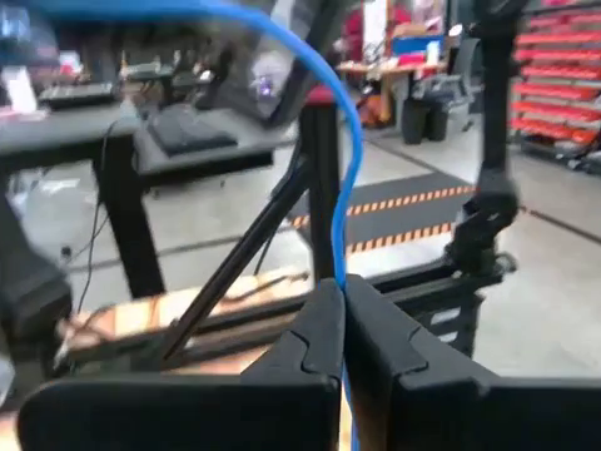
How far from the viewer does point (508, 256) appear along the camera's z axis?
609mm

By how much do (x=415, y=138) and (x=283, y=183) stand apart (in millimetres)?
4183

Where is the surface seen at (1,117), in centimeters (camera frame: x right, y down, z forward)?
(-72.9, -26.4, 98.7)

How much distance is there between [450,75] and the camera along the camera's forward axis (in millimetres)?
4423

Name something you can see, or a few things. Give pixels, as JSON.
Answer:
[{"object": "cord", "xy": [354, 164]}]

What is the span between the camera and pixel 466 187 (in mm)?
3091

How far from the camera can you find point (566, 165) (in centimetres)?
343.7

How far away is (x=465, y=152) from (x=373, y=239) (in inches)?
86.67

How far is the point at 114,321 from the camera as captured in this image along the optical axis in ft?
1.964

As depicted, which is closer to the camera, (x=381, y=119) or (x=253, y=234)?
(x=253, y=234)

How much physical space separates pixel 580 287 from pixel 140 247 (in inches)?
75.72

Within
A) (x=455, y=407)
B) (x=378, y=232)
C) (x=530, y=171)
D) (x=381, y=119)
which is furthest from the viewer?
(x=381, y=119)

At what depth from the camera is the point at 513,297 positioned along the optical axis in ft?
5.950

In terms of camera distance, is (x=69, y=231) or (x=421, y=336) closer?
(x=421, y=336)

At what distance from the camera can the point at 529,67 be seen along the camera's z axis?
3.549 metres

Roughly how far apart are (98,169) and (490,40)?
70.6 centimetres

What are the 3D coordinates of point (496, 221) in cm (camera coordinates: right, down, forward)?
(27.1, -0.6, 55.7)

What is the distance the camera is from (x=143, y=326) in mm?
585
